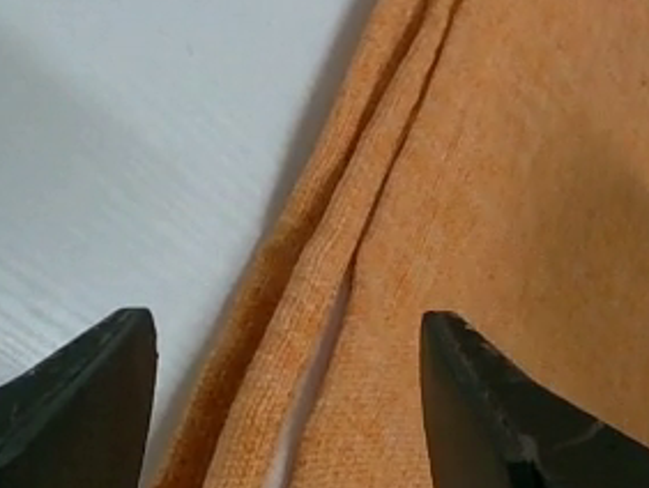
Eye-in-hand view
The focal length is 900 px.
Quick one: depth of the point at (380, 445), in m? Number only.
0.230
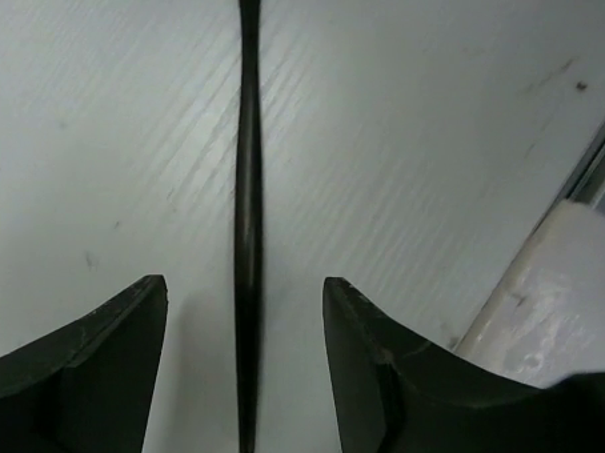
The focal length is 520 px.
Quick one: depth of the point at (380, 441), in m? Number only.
0.084
